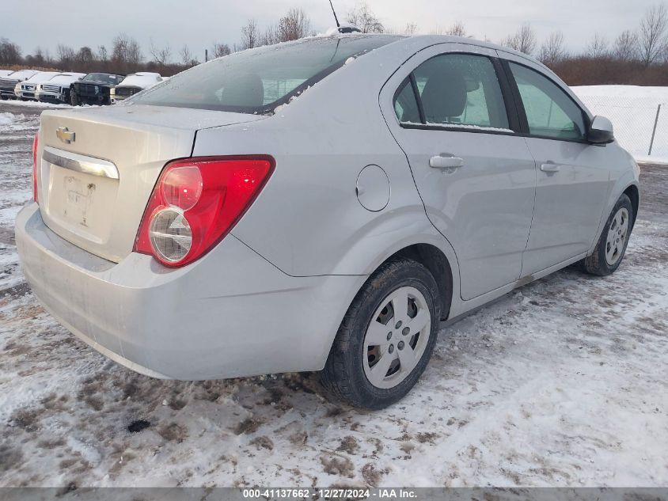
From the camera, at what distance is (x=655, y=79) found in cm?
3336

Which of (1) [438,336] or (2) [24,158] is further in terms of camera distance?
(2) [24,158]

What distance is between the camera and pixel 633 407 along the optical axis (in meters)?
2.42

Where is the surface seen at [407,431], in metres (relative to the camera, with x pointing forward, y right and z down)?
(2.22, 0.31, 0.77)

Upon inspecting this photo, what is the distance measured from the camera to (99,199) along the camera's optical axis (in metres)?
1.95

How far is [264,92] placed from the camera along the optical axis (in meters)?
2.17

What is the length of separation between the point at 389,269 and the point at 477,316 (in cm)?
144

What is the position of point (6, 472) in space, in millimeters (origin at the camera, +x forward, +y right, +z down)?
(1894, -1183, 804)

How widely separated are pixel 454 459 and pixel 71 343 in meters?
2.08

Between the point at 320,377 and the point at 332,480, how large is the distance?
1.46ft

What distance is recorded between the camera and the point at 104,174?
1899 mm

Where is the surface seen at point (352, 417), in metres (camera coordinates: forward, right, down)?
(2.32, 0.08, 0.74)

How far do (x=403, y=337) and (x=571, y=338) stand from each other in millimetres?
1348

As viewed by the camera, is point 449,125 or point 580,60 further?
point 580,60

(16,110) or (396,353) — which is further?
(16,110)

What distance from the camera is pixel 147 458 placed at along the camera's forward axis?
6.54 ft

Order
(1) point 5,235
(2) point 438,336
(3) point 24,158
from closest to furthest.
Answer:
(2) point 438,336 < (1) point 5,235 < (3) point 24,158

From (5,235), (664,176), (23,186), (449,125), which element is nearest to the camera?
(449,125)

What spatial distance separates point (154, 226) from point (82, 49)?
83.7 metres

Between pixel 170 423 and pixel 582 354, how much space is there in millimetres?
2205

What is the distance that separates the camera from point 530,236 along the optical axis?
3055 millimetres

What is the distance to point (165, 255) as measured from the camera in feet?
5.69

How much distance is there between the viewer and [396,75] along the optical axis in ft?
7.59
